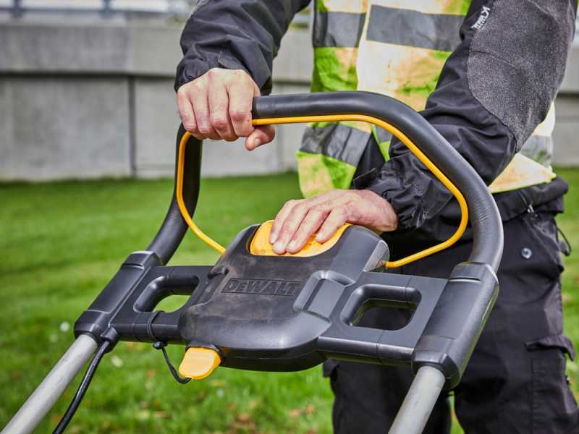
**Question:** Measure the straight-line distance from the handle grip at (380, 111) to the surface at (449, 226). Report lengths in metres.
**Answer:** 0.43 metres

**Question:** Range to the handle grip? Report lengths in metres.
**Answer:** 1.50 metres

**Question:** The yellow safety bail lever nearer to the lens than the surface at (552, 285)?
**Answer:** yep

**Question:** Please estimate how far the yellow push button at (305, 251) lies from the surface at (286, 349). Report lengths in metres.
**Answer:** 0.15 metres

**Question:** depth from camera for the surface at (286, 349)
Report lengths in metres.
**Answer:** 1.41 metres

